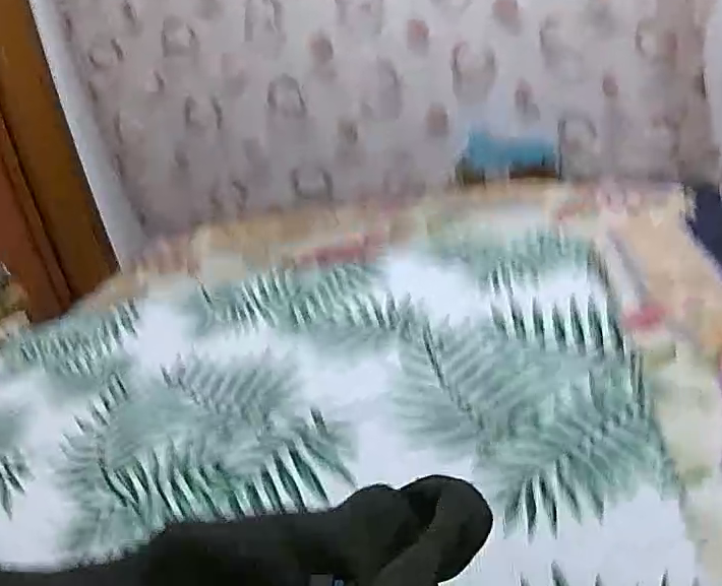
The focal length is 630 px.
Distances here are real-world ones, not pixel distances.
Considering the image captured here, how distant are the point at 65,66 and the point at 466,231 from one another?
1.719m

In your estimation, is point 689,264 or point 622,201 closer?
point 689,264

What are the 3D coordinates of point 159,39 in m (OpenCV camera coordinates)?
(-0.696, -0.926, 2.045)

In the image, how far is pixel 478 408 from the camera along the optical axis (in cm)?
31.4

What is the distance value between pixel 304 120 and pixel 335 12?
390 millimetres

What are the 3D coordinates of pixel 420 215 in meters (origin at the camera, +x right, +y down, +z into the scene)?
(0.132, -0.177, 1.436)

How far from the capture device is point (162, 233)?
240.7 cm

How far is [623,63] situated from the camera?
179.1 centimetres

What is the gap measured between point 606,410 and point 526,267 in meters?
0.169

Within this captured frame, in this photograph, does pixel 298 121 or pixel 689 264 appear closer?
pixel 689 264

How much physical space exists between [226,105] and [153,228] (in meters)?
0.588

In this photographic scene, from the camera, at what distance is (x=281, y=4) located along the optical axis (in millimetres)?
1942

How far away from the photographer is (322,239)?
1420mm

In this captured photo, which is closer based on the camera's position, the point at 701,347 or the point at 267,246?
the point at 701,347

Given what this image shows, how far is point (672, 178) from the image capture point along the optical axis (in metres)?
1.903

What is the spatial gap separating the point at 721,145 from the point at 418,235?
1222 mm

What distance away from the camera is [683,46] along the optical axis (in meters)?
1.711

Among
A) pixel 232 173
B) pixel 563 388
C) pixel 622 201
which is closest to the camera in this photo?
pixel 563 388

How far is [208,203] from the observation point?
231.8 cm

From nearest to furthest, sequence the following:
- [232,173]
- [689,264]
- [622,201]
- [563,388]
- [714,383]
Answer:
[563,388], [714,383], [689,264], [622,201], [232,173]

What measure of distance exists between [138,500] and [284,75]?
194.4 centimetres

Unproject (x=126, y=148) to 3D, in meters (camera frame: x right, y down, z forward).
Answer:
(-0.873, -0.579, 2.263)

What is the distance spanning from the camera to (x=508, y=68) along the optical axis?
1908 millimetres
